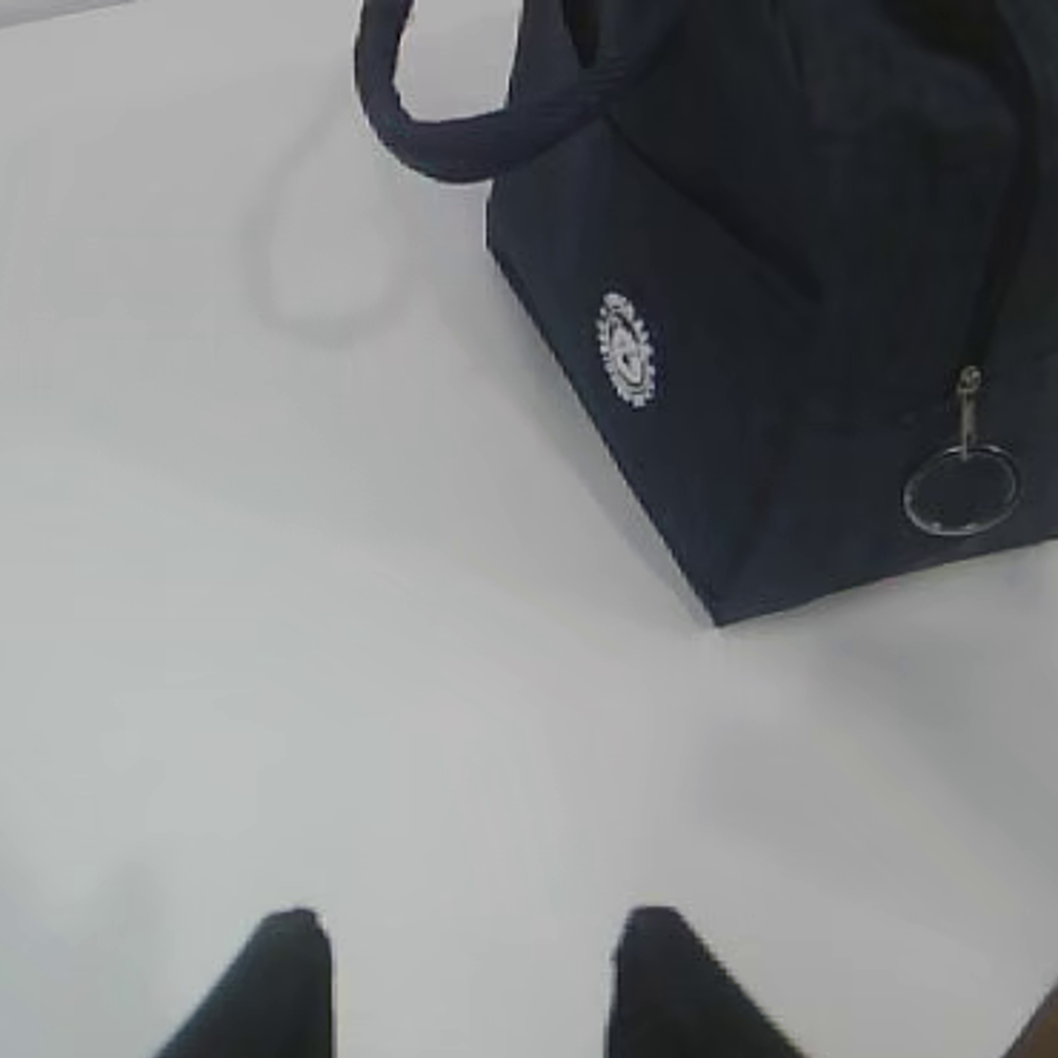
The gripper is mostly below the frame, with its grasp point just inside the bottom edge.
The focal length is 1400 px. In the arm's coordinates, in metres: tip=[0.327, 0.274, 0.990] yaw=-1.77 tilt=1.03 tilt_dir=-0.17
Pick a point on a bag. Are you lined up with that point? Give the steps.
Bag: at (842, 287)
Where the gripper would land if lowered vertically: below the image
Error right in the image ≈ 0.087 m
Error up in the image ≈ 0.230 m
Image right, in the arm's axes = (cos(yaw), sin(yaw)) = (cos(-1.77), sin(-1.77)) = (-0.198, -0.980)
Image up, in the arm's axes = (-sin(yaw), cos(yaw)) = (0.980, -0.198)
Move = error right · image right + error up · image up = 0.087 · (-0.198, -0.980) + 0.230 · (0.980, -0.198) = (0.208, -0.131) m
Target = tip + move = (0.327, 0.274) + (0.208, -0.131) = (0.535, 0.143) m
Distance to move = √(0.208² + (-0.131)²) = 0.246 m
Lined up (within 0.02 m)? 0.246 ≥ 0.02, so no
